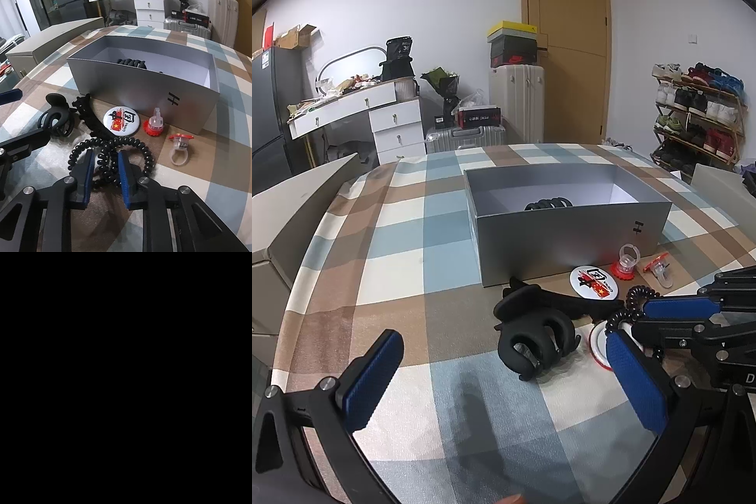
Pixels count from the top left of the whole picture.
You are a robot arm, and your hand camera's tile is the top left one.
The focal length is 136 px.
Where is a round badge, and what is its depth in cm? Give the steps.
Pixel: (123, 121)
Endpoints: (102, 121), (140, 121)
Apparent size = 140 − 102 = 38 px
Real size ≈ 4.4 cm
Depth = focal length × real size / apparent size = 136 × 4.4 / 38 = 15.7 cm
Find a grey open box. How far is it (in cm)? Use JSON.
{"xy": [147, 89], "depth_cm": 13.2}
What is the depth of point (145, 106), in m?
0.152
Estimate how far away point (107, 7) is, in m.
1.601
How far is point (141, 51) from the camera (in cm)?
19.8
